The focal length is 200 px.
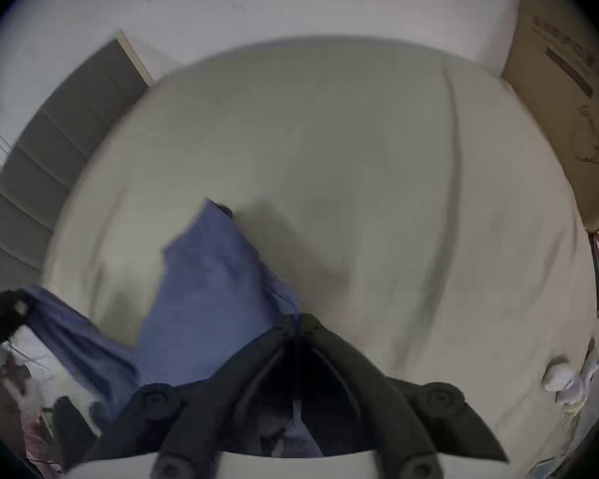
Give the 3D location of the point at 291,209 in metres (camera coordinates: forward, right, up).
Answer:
(0.202, -0.008, 0.030)

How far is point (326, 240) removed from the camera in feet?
0.60

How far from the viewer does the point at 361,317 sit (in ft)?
0.51

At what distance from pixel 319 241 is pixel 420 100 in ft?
0.96

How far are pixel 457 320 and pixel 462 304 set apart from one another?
16 mm

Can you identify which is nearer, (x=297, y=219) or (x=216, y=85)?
(x=297, y=219)

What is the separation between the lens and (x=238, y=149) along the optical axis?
0.828 feet

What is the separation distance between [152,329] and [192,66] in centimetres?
95.3

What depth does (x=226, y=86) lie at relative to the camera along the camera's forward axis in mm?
358

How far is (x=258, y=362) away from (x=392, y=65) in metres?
0.53

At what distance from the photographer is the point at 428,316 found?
0.469 feet

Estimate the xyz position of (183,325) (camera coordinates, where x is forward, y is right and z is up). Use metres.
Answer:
(0.169, -0.113, -0.086)

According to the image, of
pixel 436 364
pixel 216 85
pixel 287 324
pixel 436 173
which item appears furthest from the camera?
pixel 216 85

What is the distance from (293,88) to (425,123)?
0.750ft

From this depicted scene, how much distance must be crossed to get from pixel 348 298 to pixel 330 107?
25.9 cm

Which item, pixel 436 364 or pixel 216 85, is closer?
pixel 436 364

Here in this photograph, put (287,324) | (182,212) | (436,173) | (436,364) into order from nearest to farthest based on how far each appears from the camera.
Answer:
(287,324)
(436,364)
(436,173)
(182,212)

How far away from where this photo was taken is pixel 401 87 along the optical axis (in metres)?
0.26

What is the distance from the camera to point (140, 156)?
319 millimetres

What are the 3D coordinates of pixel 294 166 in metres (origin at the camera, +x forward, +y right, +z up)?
(0.221, -0.005, 0.083)

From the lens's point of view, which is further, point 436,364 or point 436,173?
point 436,173

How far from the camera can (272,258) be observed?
18.6cm

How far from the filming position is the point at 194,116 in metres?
0.33
